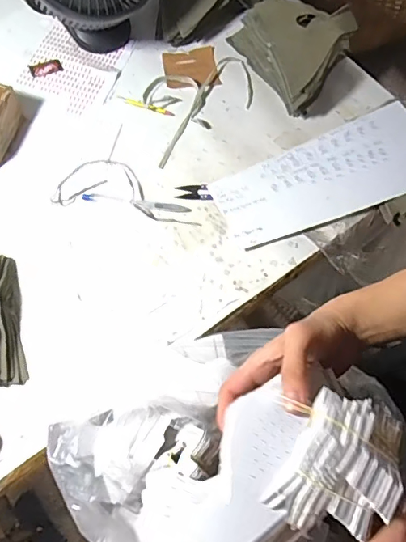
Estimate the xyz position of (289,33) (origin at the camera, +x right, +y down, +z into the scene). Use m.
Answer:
(0.124, -0.342, 0.653)

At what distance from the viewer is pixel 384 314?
0.421 metres

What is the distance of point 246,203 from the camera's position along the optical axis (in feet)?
2.047

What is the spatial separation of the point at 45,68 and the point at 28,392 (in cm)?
50.0

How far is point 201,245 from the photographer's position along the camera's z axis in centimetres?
61.5

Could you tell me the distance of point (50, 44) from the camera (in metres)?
0.755

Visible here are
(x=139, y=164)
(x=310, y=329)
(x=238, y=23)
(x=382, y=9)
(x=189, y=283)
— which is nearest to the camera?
(x=310, y=329)

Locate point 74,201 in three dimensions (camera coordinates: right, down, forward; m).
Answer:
(-0.175, -0.095, 0.637)

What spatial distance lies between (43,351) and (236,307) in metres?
0.240

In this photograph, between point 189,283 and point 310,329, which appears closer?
point 310,329

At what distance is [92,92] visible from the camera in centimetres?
71.6

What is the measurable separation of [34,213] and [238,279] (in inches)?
11.54

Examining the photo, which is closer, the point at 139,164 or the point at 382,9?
the point at 139,164

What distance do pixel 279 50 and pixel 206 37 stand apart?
0.165 meters

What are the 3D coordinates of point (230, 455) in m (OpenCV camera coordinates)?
(0.021, 0.142, 0.367)

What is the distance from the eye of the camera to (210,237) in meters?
0.618

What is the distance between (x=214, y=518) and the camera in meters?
0.362

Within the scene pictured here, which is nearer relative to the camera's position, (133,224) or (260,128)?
(133,224)

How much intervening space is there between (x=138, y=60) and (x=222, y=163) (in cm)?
24.1

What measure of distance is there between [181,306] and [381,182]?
0.320m

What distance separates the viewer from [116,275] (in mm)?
601

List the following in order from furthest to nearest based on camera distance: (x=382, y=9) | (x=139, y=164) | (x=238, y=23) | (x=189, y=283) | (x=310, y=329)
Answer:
1. (x=382, y=9)
2. (x=238, y=23)
3. (x=139, y=164)
4. (x=189, y=283)
5. (x=310, y=329)

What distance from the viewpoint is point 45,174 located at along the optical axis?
2.176 ft
